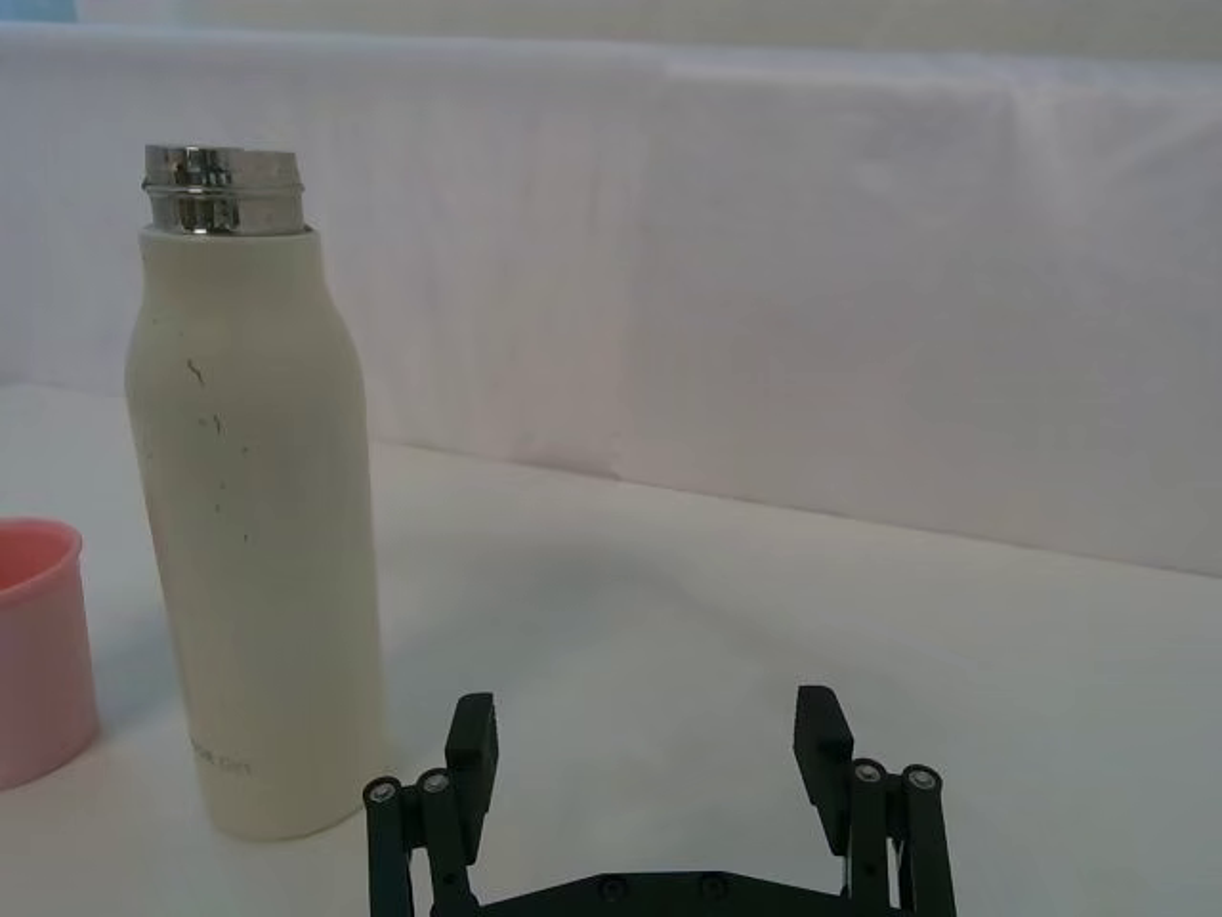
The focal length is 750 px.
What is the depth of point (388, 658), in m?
0.364
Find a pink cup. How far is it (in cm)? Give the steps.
Pixel: (48, 707)
Edges: (49, 520), (49, 770)
Size in the image = 770 - 520 = 250 px
Real size ≈ 9.5 cm
Depth = focal length × real size / size in the image = 750 × 9.5 / 250 = 28.5 cm
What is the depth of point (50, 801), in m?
0.273
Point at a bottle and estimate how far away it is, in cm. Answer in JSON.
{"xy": [243, 371], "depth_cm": 20.4}
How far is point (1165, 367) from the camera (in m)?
0.453
